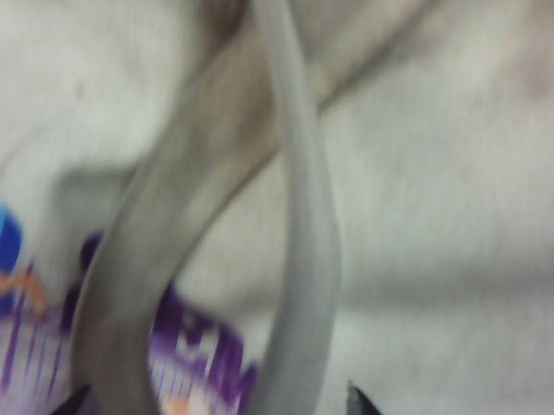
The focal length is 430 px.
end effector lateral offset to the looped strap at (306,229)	right 23mm
